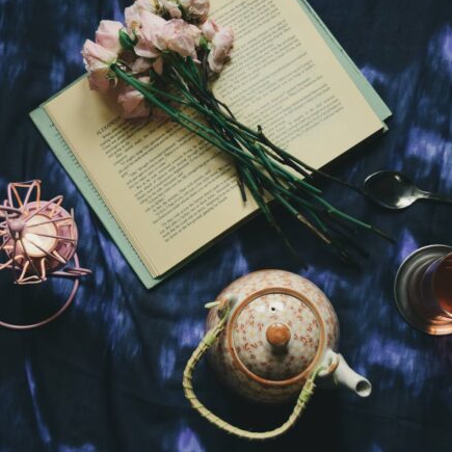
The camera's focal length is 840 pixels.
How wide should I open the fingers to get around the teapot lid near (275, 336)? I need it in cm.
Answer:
7.8 cm
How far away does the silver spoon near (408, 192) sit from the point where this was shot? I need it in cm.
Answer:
79.1 cm
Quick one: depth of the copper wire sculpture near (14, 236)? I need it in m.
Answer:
0.680 m
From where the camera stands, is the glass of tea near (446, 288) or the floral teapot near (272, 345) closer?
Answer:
the floral teapot
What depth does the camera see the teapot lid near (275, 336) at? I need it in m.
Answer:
0.632 m
